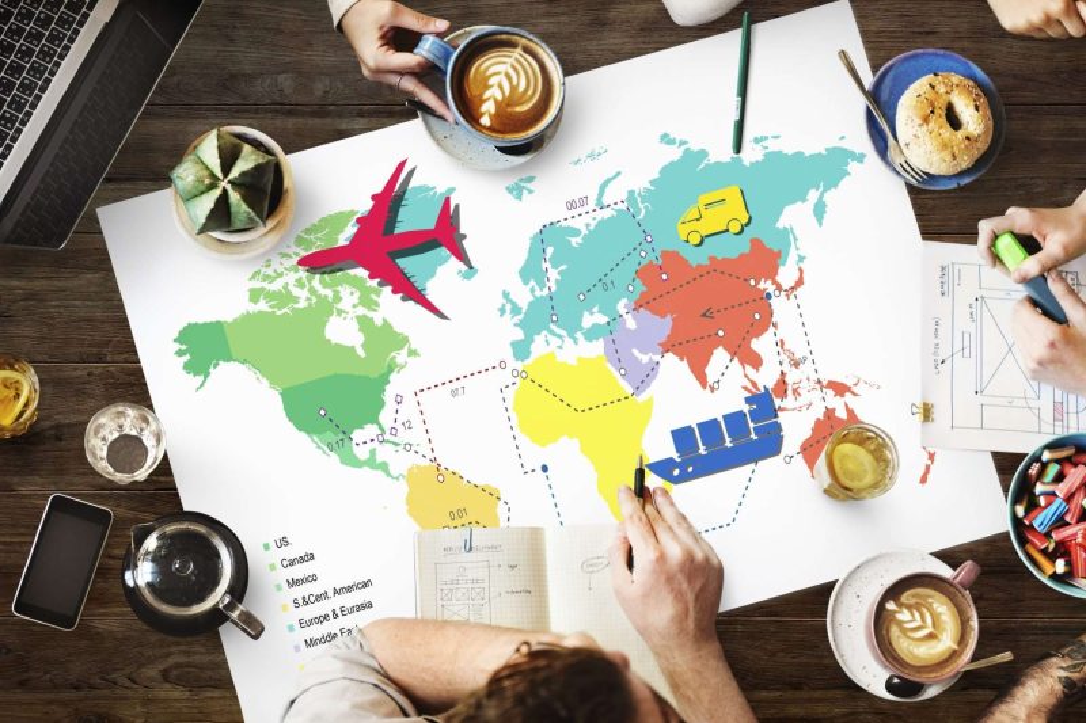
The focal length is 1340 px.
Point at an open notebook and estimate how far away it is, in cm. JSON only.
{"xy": [530, 585], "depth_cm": 131.0}
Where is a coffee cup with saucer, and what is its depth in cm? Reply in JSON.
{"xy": [477, 133], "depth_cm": 127.8}
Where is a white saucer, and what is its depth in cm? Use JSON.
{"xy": [857, 617], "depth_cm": 131.7}
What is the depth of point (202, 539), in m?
1.305
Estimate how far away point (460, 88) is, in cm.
128.1
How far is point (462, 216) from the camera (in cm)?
135.2
